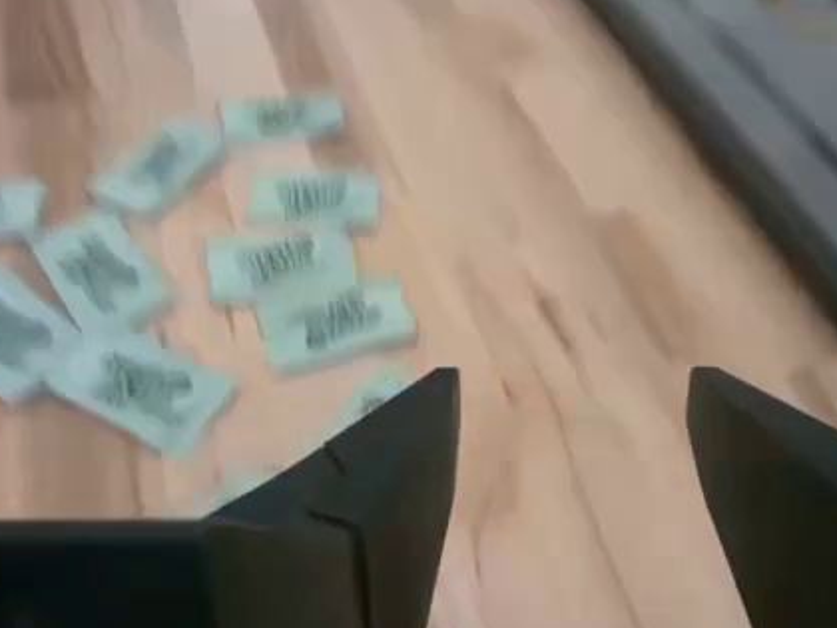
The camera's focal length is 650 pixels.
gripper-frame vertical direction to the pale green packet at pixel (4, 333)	Down
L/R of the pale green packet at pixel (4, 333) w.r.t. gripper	Left
